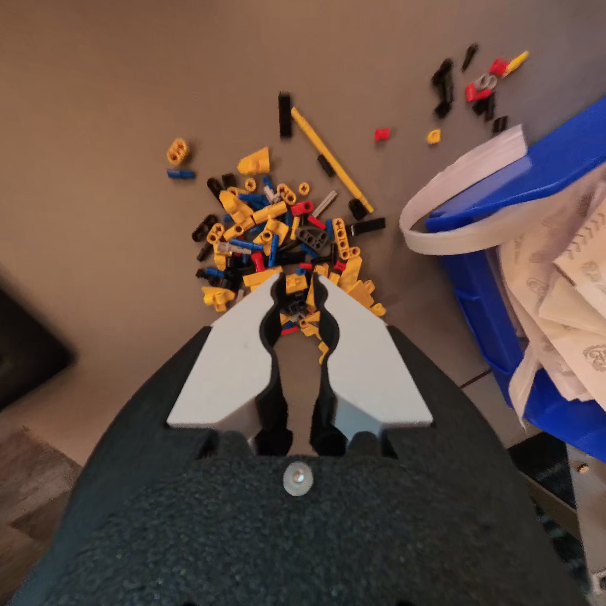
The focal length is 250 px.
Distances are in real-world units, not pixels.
Calculate the distance from the spot at (187, 179) to the spot at (77, 261). Answer in a sentence. Answer: The vector from the spot at (187, 179) to the spot at (77, 261) has a length of 100 mm.
How far away from the viewer does the spot at (27, 201) sit? Answer in a sentence. Answer: The distance between the lens and the spot at (27, 201) is 168 mm.
Please report the distance between the lens and the spot at (438, 340). Use a full sentence. Answer: The distance between the camera and the spot at (438, 340) comes out to 243 mm.
Need depth of the spot at (187, 179) from the camera. Use a full sentence. Answer: The distance between the camera and the spot at (187, 179) comes out to 175 mm.
Between the spot at (19, 481) and the spot at (77, 261), which is nearer the lens? Answer in a sentence. Answer: Depth-wise, of the spot at (77, 261) and the spot at (19, 481), the nearer is the spot at (77, 261).
The spot at (16, 223) and the spot at (166, 432): which one is nearer to the camera? Answer in a sentence. Answer: Looking at the spot at (16, 223) and the spot at (166, 432), what sits nearer the lens is the spot at (166, 432).
